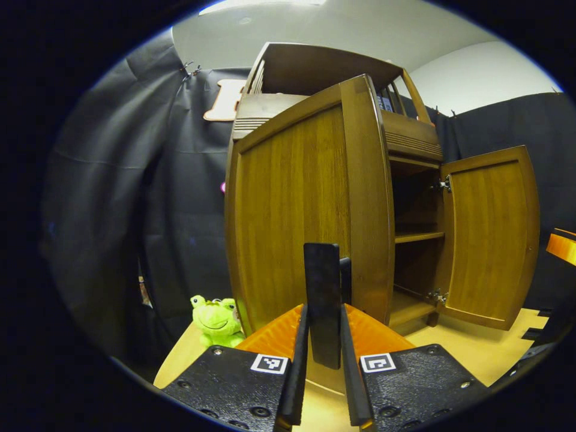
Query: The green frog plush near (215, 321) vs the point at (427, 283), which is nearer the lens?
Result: The green frog plush near (215, 321) sits closer.
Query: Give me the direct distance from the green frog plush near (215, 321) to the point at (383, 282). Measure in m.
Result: The distance is about 0.401m.
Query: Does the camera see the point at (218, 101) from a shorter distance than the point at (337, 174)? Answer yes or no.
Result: no
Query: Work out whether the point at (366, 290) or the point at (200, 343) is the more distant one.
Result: The point at (200, 343) is farther.
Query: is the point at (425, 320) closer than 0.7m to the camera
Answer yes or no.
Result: yes
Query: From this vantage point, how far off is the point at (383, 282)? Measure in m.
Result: It's roughly 0.120m from the lens.
